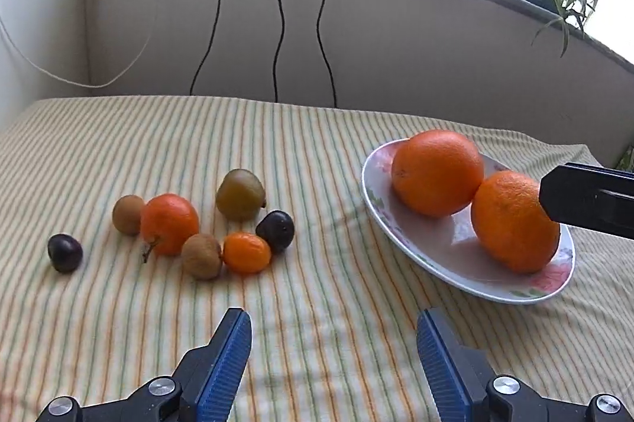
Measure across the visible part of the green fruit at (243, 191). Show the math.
Actual size: about 3.3 cm
Endpoints: (224, 215), (256, 177)
Size in pixels = sqrt((256 - 224)^2 + (215 - 177)^2) = 50 px
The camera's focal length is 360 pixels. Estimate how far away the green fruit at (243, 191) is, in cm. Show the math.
Depth = focal length * actual size / size in pixels = 360 * 3.3 / 50 = 23.8 cm
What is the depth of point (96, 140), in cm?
27.8
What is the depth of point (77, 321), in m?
0.157
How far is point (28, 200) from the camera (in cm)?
21.0
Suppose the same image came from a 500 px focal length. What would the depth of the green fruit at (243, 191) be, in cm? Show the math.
Depth = focal length * actual size / size in pixels = 500 * 3.3 / 50 = 33.0 cm
